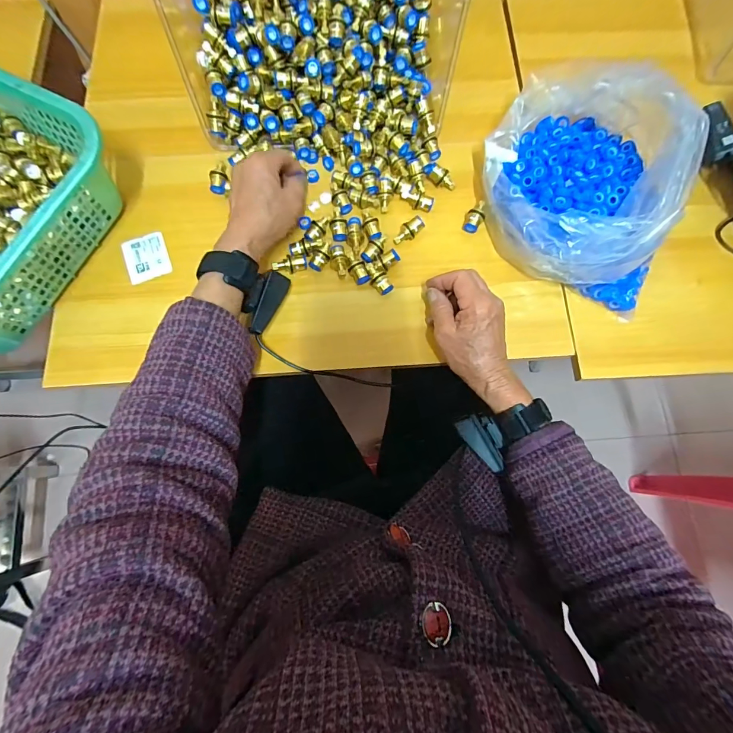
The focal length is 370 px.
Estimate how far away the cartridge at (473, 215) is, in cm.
46.1
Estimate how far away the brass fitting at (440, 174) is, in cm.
46.9
